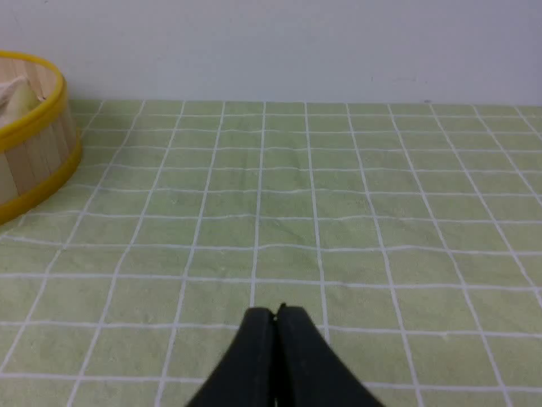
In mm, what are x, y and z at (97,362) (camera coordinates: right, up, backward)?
(-101, -93, -296)

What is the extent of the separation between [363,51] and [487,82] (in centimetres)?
14.7

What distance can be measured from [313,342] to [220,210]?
0.332m

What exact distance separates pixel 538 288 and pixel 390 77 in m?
0.314

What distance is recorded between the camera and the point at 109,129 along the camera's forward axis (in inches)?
21.54

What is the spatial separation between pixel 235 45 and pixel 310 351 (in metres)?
0.525

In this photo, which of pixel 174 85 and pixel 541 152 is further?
pixel 174 85

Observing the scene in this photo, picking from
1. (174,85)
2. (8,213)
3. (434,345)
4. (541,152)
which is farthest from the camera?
(174,85)

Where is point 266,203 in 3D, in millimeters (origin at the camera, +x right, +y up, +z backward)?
(-4, 0, -434)

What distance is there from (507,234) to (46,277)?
34.1 centimetres

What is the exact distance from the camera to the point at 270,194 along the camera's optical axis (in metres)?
0.446

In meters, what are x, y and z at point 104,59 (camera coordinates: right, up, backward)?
(-0.191, 0.166, -0.588)

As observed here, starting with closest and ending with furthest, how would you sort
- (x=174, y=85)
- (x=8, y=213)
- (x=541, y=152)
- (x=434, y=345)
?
(x=434, y=345)
(x=8, y=213)
(x=541, y=152)
(x=174, y=85)

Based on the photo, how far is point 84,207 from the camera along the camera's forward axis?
1.394 ft

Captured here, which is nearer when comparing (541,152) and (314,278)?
(314,278)

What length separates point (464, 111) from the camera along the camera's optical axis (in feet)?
1.928

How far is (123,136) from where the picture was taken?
535 millimetres

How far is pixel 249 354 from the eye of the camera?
0.299ft

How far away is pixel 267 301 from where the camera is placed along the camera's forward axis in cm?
33.8

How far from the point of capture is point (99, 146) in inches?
20.25

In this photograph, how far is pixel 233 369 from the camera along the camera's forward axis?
0.282ft

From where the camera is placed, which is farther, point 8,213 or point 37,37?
point 37,37

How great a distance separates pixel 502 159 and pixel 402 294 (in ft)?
0.744
